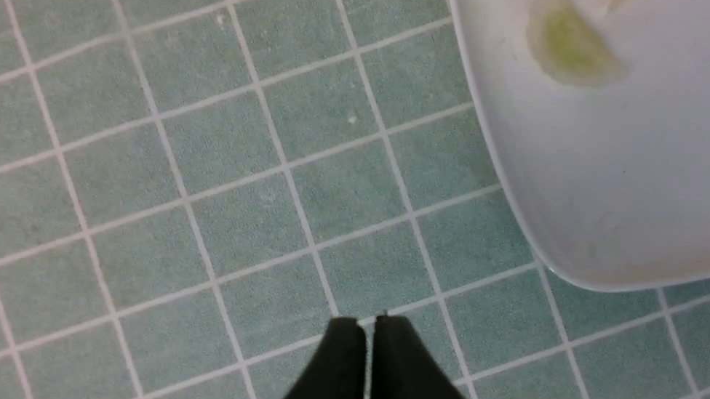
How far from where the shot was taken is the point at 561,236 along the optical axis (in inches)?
11.26

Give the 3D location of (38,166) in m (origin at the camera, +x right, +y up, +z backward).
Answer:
(-0.143, 0.015, -0.299)

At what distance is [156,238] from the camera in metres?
0.298

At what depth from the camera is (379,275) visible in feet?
0.982

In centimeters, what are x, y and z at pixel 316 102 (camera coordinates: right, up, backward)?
(-1.7, 4.5, -30.1)

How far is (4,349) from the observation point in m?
0.296

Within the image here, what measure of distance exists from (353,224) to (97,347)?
5.04 inches

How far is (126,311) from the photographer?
0.297 metres

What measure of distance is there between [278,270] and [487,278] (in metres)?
0.095

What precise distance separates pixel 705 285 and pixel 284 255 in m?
0.193

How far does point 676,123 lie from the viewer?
0.977 feet

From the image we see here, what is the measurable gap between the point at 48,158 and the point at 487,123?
0.645ft

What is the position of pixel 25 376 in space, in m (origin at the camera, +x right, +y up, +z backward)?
(-0.148, -0.080, -0.296)

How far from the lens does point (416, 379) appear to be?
9.1 cm

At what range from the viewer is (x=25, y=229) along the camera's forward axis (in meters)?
0.298

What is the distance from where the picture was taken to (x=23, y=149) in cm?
29.9

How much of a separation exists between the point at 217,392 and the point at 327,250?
0.266ft

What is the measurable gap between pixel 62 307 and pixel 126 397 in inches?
1.97
